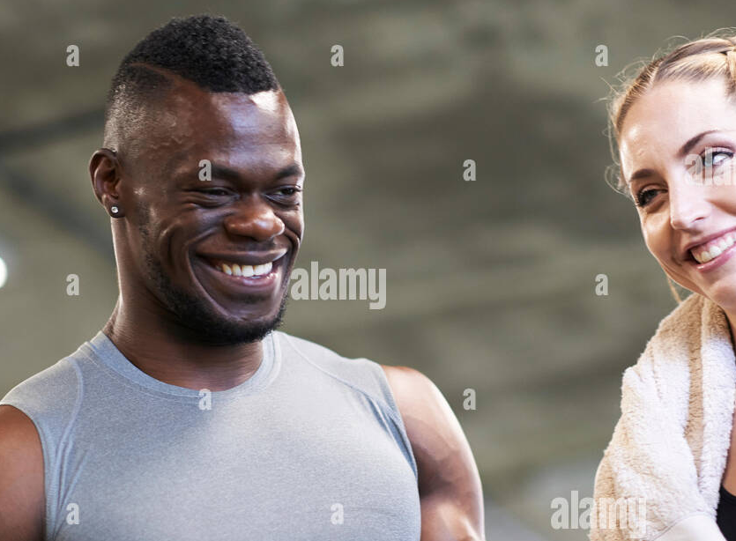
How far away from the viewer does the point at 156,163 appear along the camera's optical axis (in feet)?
3.85

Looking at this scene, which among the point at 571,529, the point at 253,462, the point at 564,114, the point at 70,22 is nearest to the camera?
the point at 253,462

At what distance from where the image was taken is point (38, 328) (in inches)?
115

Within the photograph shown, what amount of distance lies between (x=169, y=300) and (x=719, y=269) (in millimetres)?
533

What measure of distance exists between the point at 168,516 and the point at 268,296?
236 millimetres

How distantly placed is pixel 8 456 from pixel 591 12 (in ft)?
4.98

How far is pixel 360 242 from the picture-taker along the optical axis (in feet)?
9.02

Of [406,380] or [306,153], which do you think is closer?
[406,380]

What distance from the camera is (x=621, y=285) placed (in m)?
3.13

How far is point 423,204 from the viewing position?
8.86 ft

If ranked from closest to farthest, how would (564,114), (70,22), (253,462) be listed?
(253,462) < (70,22) < (564,114)

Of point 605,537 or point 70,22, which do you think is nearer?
point 605,537

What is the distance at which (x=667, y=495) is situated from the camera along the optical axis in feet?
3.70

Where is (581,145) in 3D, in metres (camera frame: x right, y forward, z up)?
(0.46, 2.58, 0.27)

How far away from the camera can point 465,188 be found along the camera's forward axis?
2.67m

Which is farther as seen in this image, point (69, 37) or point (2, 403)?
point (69, 37)

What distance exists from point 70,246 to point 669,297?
154 centimetres

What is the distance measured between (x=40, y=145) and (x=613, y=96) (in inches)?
57.7

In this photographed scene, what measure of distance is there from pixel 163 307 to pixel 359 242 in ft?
5.14

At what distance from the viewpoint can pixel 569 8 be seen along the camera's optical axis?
7.29ft

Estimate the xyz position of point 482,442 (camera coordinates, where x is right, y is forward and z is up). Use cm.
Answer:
(37, 379, -55)

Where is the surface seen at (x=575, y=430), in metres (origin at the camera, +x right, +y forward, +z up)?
(0.65, 3.74, -0.50)

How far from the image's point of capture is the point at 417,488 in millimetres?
1205
